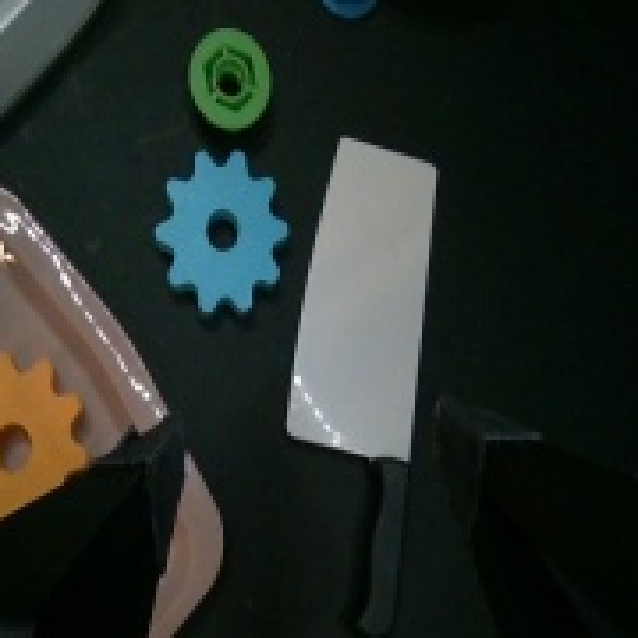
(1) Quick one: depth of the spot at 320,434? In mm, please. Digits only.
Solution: 247
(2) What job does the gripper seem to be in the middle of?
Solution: It seems to be picking up or sorting objects on a dark surface.
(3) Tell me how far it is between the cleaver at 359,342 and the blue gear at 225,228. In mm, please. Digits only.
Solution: 74
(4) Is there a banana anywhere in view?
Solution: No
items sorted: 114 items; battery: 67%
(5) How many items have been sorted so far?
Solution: 114 items
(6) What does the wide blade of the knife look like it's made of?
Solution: Shiny metal
